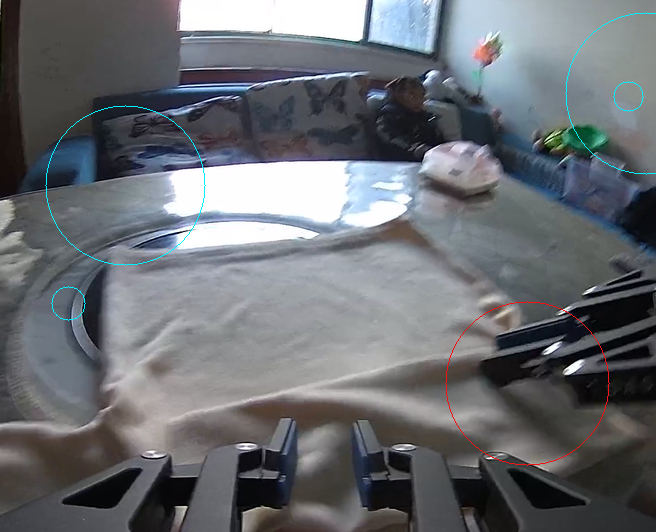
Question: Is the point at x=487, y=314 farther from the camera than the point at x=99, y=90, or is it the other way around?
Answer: The point at x=99, y=90 is further.

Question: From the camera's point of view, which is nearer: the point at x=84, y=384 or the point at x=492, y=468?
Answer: The point at x=492, y=468 is the nearer one.

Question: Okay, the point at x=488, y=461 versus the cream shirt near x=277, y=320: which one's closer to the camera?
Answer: That would be the point at x=488, y=461.

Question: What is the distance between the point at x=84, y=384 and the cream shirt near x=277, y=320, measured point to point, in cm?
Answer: It's about 13.0cm.

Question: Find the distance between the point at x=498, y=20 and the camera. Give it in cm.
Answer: The camera is 250.8cm from the point at x=498, y=20.

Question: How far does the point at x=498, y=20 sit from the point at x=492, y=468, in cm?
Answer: About 327.3cm, straight-line.

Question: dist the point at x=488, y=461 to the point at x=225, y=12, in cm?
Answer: My estimate is 294.5cm.

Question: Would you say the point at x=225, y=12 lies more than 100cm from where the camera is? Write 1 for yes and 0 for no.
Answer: 1

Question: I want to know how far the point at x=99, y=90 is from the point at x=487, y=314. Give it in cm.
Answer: It comes to 198.7cm.

